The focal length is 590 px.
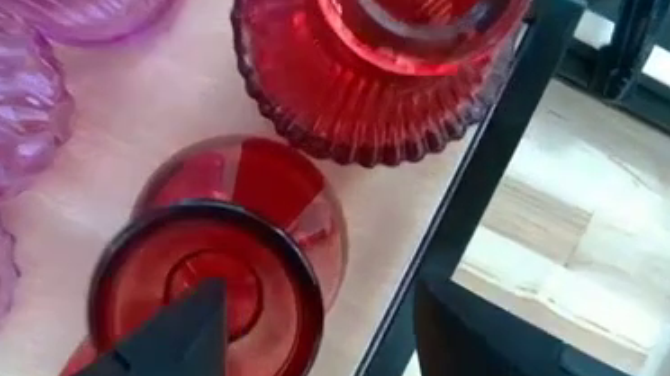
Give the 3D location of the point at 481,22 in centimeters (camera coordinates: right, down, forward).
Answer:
(2.0, -2.3, 8.5)

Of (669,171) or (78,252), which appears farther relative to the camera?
(669,171)

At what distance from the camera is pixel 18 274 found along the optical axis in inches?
7.77

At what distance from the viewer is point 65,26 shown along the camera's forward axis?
157 millimetres

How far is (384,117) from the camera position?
11.6 centimetres

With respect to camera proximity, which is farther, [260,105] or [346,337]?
[346,337]

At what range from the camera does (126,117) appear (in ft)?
0.649

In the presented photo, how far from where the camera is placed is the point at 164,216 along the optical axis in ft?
0.347

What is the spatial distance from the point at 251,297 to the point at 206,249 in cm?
1.3

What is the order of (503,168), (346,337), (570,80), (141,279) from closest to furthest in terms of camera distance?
1. (141,279)
2. (503,168)
3. (346,337)
4. (570,80)

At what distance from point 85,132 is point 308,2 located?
0.401 feet

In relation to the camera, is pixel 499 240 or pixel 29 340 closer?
pixel 29 340

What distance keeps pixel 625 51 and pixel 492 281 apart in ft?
0.486

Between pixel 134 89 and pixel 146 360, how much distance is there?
148 mm

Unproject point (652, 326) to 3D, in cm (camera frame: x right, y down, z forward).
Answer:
(19.4, 8.6, 38.1)

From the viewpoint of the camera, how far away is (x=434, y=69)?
0.087 meters

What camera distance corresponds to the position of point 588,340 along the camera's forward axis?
1.237ft

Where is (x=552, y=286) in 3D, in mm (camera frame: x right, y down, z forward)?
(131, 61, 372)

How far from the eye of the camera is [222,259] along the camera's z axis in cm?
10.9

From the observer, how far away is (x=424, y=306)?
99 mm

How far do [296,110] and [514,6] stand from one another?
46mm

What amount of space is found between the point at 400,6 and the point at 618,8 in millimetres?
311

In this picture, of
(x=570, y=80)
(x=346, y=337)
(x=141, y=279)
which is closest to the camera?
(x=141, y=279)
